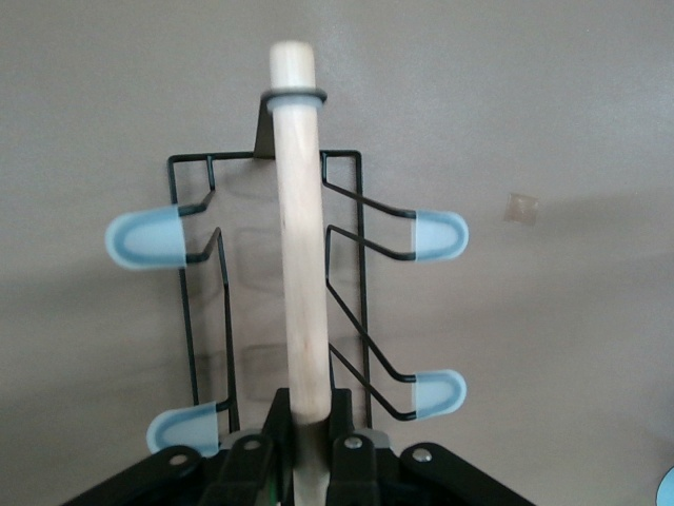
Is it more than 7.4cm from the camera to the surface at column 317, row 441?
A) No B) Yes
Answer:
B
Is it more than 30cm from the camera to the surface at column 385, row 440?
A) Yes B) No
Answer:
B
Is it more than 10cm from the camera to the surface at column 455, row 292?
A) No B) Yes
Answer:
B
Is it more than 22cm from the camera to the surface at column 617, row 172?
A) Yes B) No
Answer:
A
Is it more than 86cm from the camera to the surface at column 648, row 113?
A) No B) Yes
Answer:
A
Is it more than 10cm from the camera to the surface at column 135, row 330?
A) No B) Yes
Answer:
B
